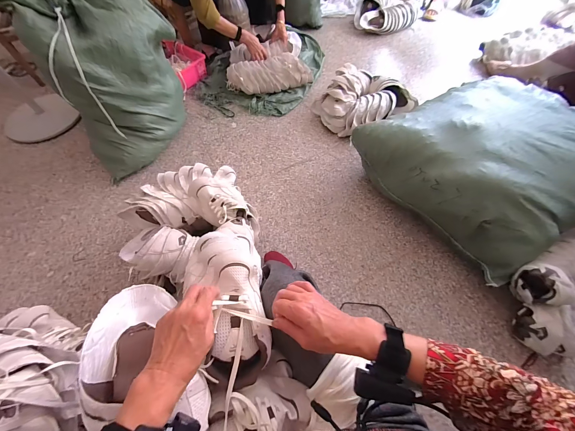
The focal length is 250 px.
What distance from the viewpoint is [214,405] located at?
0.37 m

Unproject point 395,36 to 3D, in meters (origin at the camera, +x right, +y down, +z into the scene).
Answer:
(0.780, -1.295, 1.825)

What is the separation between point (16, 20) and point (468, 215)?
5.086 ft

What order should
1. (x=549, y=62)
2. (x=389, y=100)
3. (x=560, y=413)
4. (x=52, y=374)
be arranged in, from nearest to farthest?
(x=560, y=413), (x=52, y=374), (x=389, y=100), (x=549, y=62)

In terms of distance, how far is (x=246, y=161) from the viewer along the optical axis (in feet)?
3.94

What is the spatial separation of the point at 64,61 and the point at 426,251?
1.41m

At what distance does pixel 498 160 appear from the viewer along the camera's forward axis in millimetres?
833

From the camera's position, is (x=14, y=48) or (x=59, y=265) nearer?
(x=59, y=265)

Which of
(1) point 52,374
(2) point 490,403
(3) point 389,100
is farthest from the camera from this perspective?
(3) point 389,100

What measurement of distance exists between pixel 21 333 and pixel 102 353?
0.31 metres

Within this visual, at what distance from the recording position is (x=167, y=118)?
3.650 feet

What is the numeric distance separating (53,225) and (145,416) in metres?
1.10

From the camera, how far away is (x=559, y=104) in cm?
100.2

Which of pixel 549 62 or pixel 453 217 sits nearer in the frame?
pixel 453 217

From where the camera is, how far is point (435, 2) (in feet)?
6.58

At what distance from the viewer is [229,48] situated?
149.5 centimetres

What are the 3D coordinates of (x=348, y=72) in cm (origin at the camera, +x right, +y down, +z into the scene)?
(32.6, -76.7, 135.2)

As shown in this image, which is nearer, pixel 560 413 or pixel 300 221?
pixel 560 413

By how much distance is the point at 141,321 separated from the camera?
427 mm

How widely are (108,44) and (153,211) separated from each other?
59.1cm

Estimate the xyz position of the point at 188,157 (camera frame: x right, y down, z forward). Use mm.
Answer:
(-475, -280, 1214)

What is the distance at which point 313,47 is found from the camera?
1695 mm

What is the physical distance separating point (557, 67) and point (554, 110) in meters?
0.78
